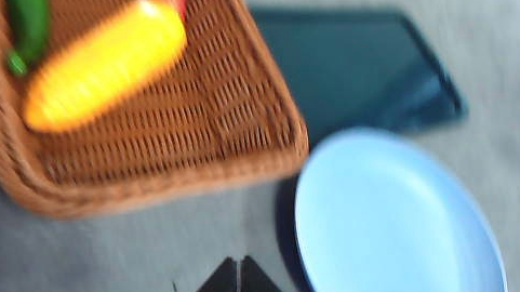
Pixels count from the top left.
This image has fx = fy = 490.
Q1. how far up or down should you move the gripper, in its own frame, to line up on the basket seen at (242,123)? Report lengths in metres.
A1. The gripper's vertical error to the basket seen at (242,123), expressed in its own frame, is 0.038 metres down.

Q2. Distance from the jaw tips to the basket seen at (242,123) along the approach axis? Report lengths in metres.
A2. Along where the gripper points, the separation between its tips and the basket seen at (242,123) is 0.246 metres.

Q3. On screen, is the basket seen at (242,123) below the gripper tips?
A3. No.

